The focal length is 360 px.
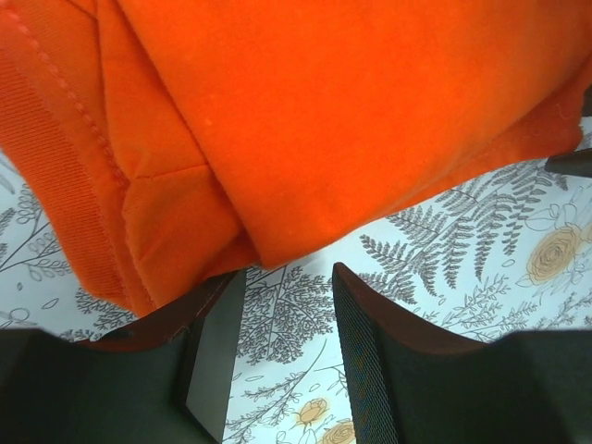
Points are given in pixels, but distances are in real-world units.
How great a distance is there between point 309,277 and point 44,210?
10.5 cm

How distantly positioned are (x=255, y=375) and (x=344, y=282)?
97mm

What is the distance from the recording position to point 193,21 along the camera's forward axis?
91mm

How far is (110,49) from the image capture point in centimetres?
9.5

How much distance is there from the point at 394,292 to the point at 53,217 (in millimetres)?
155

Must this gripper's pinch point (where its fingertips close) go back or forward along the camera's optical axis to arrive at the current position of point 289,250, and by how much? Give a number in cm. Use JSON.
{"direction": "back", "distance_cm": 3.3}

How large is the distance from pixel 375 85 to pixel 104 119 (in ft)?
0.265

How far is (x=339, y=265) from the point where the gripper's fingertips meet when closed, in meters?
0.024

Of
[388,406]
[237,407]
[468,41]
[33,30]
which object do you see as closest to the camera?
[388,406]

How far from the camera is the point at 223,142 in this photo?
102 mm

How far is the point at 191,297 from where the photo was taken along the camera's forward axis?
101mm

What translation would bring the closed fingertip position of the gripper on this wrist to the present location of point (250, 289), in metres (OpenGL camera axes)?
(-0.015, -0.010, -0.010)

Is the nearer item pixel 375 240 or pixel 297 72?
pixel 297 72

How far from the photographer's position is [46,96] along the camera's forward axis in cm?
9.9

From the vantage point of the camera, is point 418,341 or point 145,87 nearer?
point 418,341

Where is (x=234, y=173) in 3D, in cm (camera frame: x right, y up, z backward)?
(-1.6, 1.5, -10.5)

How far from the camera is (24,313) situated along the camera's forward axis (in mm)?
132

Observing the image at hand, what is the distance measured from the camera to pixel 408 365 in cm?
5.2

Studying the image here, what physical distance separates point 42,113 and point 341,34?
8.8 cm

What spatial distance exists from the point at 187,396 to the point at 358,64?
9.7 centimetres

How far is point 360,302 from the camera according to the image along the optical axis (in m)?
0.096

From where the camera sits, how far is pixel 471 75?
4.65 inches

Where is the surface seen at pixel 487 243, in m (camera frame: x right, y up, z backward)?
(0.108, -0.010, -0.195)

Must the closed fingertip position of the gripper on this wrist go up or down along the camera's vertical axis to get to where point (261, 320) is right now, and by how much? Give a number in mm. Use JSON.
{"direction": "down", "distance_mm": 26}

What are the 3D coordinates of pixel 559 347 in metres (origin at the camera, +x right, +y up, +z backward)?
(0.024, -0.011, -0.032)

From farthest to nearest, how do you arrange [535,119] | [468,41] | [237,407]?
1. [237,407]
2. [535,119]
3. [468,41]

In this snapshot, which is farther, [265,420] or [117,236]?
[265,420]
